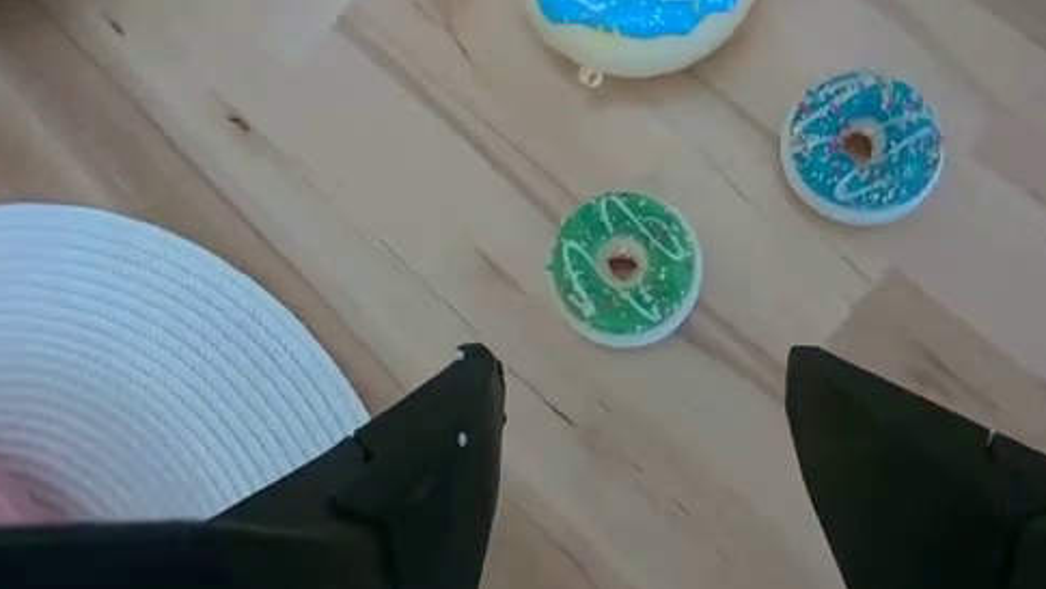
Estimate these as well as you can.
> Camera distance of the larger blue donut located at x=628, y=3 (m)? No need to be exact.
About 0.22m from the camera.
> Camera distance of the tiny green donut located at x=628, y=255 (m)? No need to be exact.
About 0.23m from the camera.
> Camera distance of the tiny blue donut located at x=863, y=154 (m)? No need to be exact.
About 0.22m from the camera.
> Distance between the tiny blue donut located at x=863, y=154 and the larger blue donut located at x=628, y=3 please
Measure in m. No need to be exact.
0.09m
